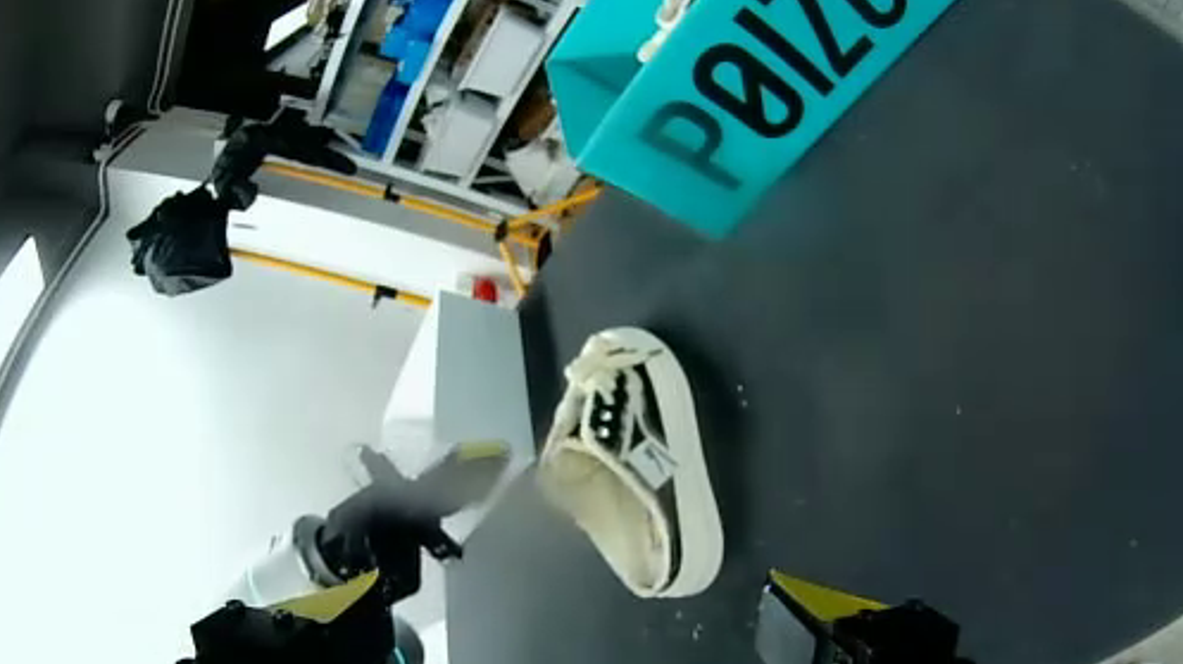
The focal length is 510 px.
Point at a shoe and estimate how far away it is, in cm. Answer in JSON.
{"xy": [620, 462], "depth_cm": 35.4}
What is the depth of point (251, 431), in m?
1.641
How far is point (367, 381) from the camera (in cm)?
203.7
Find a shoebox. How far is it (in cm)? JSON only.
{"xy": [679, 139], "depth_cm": 33.6}
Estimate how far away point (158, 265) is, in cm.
117.6
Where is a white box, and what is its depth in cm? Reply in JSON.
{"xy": [515, 39], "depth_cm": 170.9}
